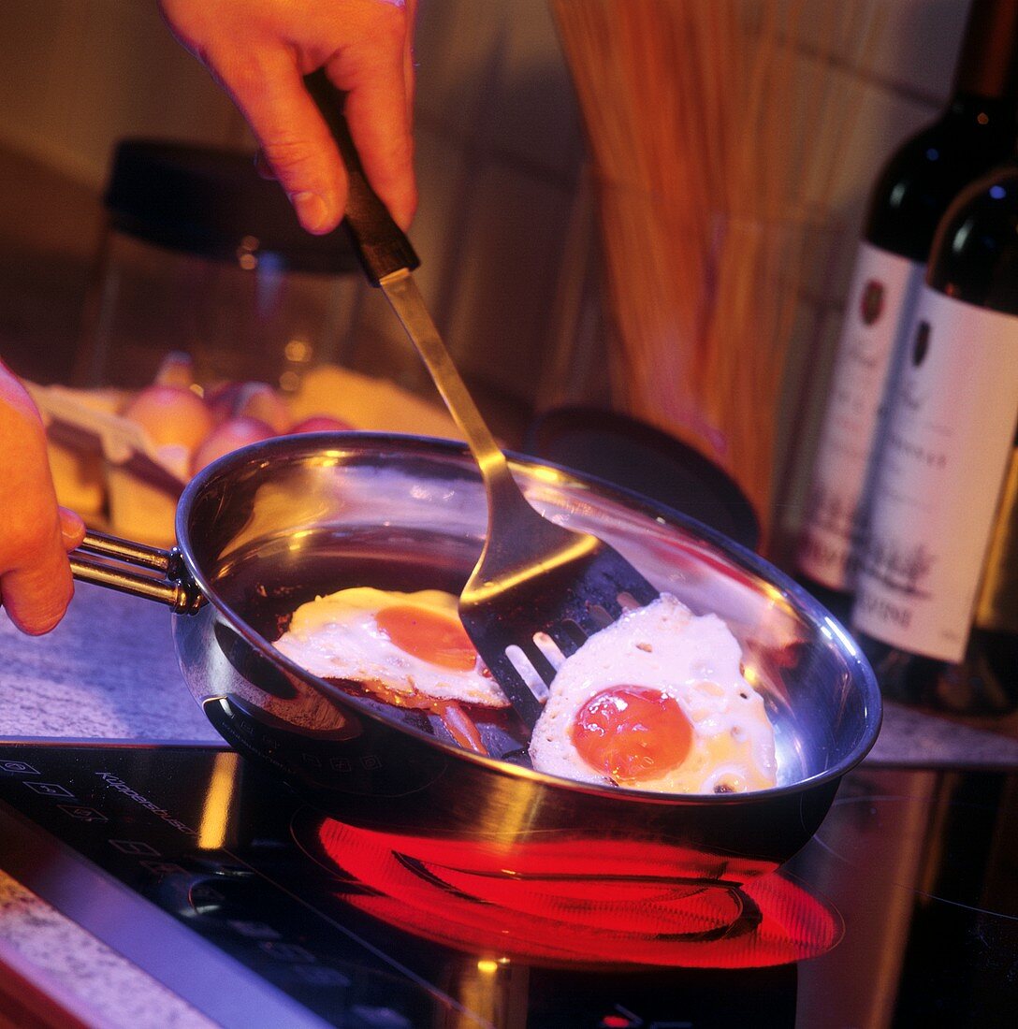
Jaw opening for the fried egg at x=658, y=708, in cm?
7.5
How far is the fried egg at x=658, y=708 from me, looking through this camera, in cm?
73.6
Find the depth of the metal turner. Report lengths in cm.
78.6
